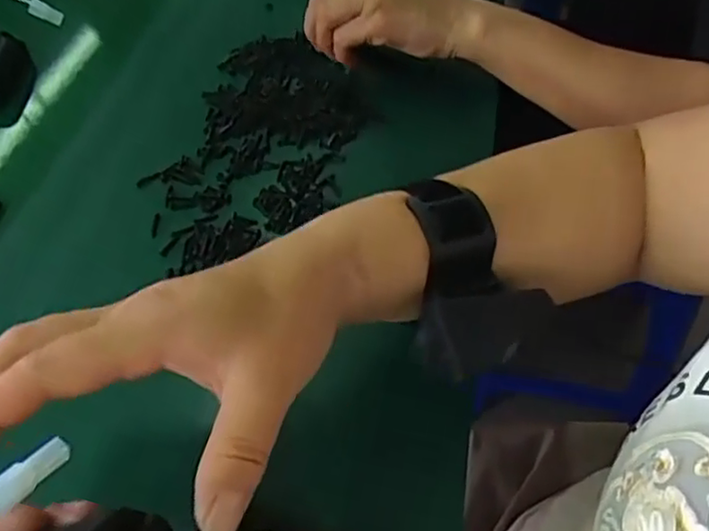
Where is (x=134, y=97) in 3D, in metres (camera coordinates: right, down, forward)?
(-0.255, -0.199, 0.785)

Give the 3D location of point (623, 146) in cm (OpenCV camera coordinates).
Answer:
(14.5, -6.5, 33.1)

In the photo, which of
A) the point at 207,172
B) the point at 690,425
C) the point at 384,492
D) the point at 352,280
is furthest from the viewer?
the point at 384,492

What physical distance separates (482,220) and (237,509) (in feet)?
0.51

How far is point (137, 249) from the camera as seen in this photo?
0.42 meters

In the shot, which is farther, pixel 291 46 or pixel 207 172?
pixel 291 46

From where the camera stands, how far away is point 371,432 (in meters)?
0.51

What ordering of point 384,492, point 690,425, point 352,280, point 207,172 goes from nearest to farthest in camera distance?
point 690,425
point 352,280
point 207,172
point 384,492

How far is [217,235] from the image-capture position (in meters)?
0.41

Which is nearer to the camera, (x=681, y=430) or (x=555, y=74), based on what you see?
(x=681, y=430)

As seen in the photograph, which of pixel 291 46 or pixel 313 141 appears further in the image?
pixel 291 46

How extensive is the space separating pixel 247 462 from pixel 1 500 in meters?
0.07

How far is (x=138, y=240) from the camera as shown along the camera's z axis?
0.42 meters

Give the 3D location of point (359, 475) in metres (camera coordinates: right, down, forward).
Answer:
(0.006, 0.163, 0.510)

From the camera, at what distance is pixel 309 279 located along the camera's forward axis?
0.25 m

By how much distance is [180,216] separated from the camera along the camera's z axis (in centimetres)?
42.2

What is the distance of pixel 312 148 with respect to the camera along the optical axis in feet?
1.50

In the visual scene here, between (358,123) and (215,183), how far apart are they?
0.11 meters

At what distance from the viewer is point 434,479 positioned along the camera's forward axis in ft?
1.66

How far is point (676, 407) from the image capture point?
9.37 inches

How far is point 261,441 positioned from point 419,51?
344mm

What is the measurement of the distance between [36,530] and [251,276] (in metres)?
0.11

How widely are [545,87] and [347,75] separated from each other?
0.513 ft
